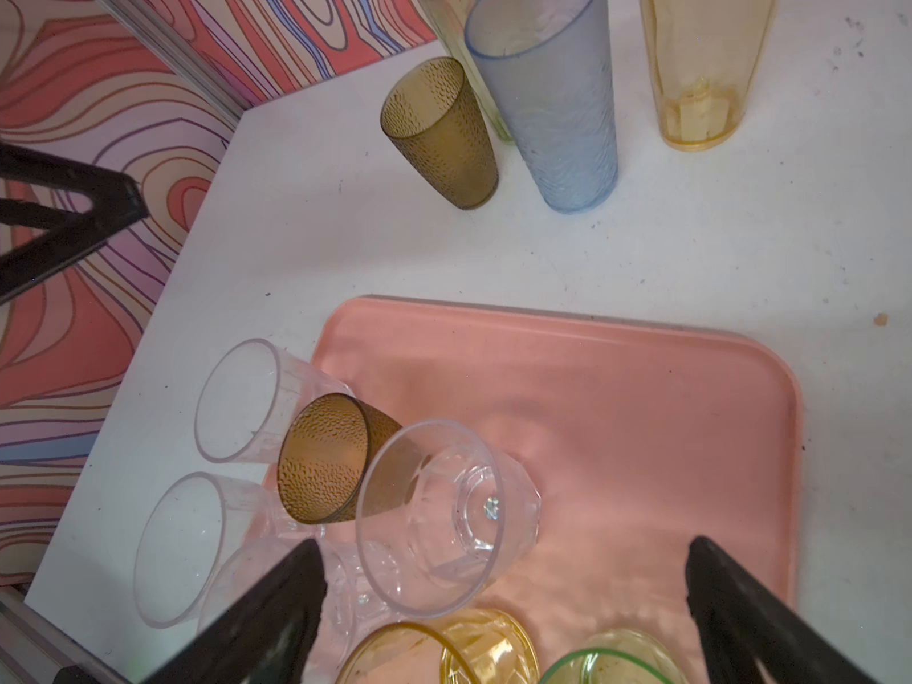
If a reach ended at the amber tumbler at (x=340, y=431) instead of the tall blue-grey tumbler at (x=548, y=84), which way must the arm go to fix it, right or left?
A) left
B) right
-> B)
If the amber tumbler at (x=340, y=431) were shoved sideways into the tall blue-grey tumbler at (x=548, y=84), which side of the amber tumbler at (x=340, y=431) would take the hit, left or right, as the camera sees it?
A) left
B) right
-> B)
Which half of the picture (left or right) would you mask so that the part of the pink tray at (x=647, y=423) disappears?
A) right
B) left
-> A)
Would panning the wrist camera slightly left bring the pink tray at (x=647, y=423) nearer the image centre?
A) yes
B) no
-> B)
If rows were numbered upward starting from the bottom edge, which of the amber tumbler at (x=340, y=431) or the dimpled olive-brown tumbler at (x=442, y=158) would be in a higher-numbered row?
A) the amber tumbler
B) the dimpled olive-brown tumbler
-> B)
